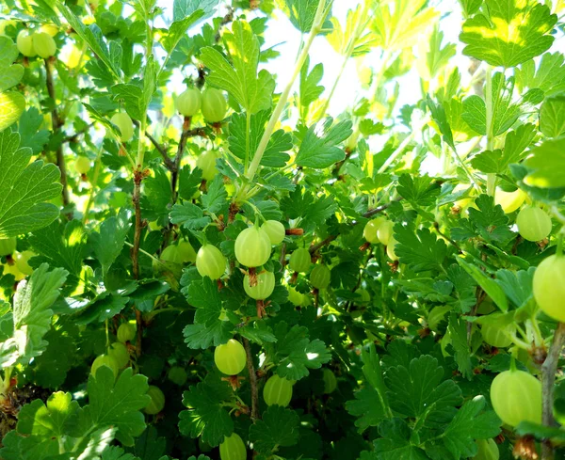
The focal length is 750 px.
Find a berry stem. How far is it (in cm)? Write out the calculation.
Position in the image: (56, 129)
Edge pixels: (45, 59), (66, 204)
Size in pixels = sqrt((66 - 45)^2 + (204 - 59)^2) = 147 px
Physical size: about 10.0 cm
Distance from the camera = focal length * physical size / size in pixels = 750 * 10.0 / 147 = 51.0 cm
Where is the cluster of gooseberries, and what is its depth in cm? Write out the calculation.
Position in the image: (202, 103)
Edge pixels: (176, 100), (227, 108)
Size in pixels = sqrt((227 - 176)^2 + (108 - 100)^2) = 52 px
Physical size: about 2.6 cm
Distance from the camera = focal length * physical size / size in pixels = 750 * 2.6 / 52 = 37.5 cm
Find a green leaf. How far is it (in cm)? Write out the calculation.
Position in the image: (240, 70)
Edge pixels: (224, 32), (258, 111)
Size in pixels = sqrt((258 - 224)^2 + (111 - 32)^2) = 86 px
Physical size: about 3.5 cm
Distance from the camera = focal length * physical size / size in pixels = 750 * 3.5 / 86 = 30.5 cm
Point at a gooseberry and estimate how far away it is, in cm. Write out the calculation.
Position in the image: (516, 397)
Edge pixels: (502, 372), (533, 422)
Size in pixels = sqrt((533 - 502)^2 + (422 - 372)^2) = 59 px
Physical size: about 1.9 cm
Distance from the camera = focal length * physical size / size in pixels = 750 * 1.9 / 59 = 24.2 cm
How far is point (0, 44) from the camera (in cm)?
30.1
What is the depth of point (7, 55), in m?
0.30
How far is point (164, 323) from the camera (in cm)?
39.1
